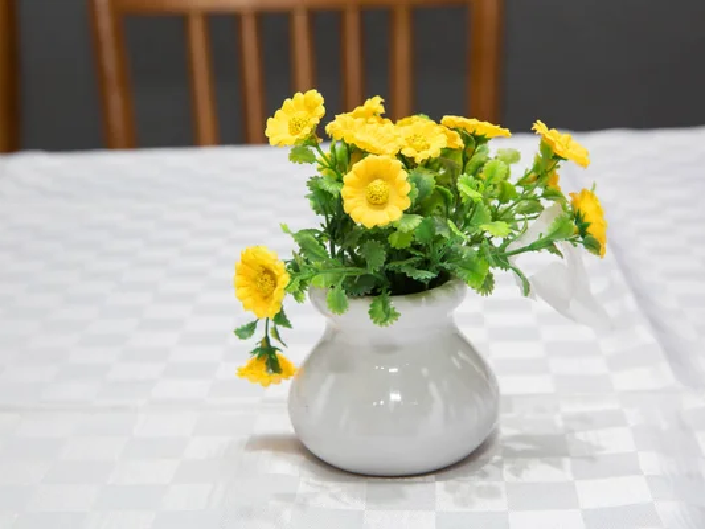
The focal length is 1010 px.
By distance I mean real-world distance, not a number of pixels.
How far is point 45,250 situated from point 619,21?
170 cm

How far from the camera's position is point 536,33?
2.33 meters

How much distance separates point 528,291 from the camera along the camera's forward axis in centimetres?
55

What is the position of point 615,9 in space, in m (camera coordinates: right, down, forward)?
(0.61, -0.59, 2.32)

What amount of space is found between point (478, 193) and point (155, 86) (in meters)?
1.97

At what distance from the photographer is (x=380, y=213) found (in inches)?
19.0

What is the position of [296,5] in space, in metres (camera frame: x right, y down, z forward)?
(-0.08, -0.36, 1.41)

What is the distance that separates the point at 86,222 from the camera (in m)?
1.09

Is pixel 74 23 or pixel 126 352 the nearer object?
pixel 126 352

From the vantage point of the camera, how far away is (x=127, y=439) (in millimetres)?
660

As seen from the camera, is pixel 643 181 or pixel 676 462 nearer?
pixel 676 462

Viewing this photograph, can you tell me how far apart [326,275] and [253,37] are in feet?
3.17

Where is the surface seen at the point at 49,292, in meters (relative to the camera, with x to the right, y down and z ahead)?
(-0.28, 0.03, 0.92)

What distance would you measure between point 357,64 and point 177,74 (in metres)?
1.02

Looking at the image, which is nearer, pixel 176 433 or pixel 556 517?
pixel 556 517

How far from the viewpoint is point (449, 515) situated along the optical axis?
1.82 ft

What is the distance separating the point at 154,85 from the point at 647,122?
3.87ft

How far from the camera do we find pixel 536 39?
2.33 m

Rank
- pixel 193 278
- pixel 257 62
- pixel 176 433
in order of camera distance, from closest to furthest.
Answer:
1. pixel 176 433
2. pixel 193 278
3. pixel 257 62

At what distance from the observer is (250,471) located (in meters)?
0.61

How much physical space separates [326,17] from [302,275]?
1876 millimetres

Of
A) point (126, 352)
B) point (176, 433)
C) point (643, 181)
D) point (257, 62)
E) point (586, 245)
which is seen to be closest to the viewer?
point (586, 245)

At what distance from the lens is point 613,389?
0.69m
